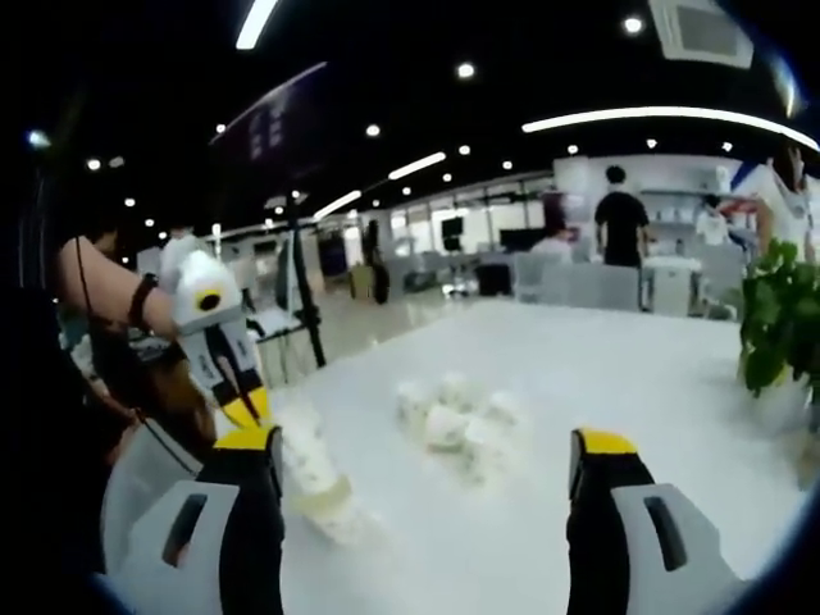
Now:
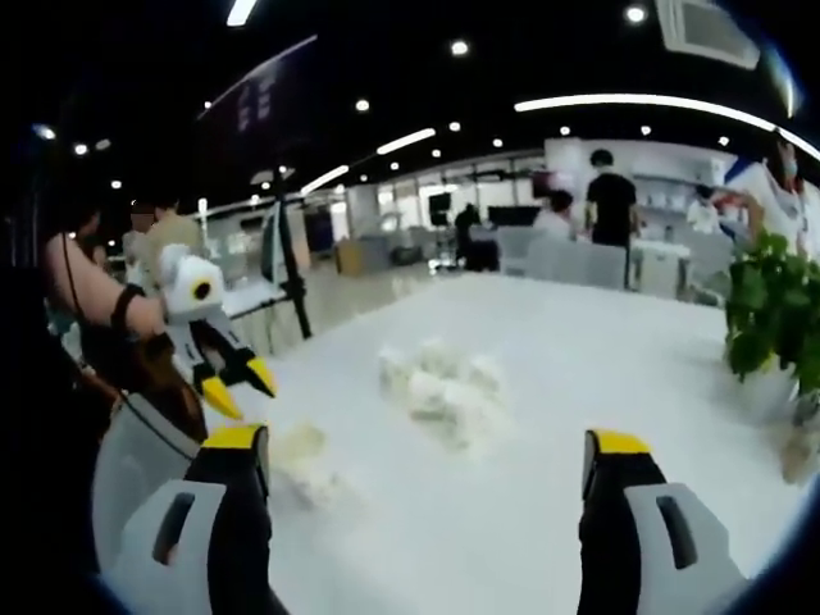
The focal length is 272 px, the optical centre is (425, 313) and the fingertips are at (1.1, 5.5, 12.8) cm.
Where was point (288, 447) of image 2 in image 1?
[304, 481]
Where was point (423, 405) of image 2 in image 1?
[441, 440]
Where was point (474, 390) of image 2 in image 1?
[492, 424]
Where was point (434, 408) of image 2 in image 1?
[452, 442]
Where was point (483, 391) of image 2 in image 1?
[501, 425]
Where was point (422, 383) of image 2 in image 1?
[439, 416]
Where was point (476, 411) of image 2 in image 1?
[493, 447]
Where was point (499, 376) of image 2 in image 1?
[514, 409]
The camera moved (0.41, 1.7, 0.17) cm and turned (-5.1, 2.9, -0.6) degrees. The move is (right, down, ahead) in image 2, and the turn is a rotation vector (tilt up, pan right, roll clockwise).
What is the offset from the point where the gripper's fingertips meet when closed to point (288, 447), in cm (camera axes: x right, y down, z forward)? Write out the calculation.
Match in image 1: (304, 481)
Lens distortion: too large to triangulate
Depth ≈ 23.7 cm
Right of the camera ≈ -14.5 cm
Down from the camera ≈ 14.3 cm
Offset = (right, down, depth) − fingertips = (-14.5, 14.3, 23.7) − (1.1, 5.5, 12.8) = (-15.6, 8.8, 10.9) cm
If I closed now, would that point be between the fingertips? no
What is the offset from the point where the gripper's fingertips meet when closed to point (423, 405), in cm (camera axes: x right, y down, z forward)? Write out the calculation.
Match in image 1: (441, 440)
Lens distortion: small
With the camera's turn undone = (441, 440) rotated by (5.1, -2.9, 0.6) degrees = (426, 412)
Disparity in y = 412 − 405 = 7 px, too small to triangulate
Depth ≈ 37.0 cm
Right of the camera ≈ -0.2 cm
Down from the camera ≈ 13.1 cm
Offset = (right, down, depth) − fingertips = (-0.2, 13.1, 37.0) − (1.1, 5.5, 12.8) = (-1.3, 7.6, 24.2) cm
If I closed now, would that point be between the fingertips? no
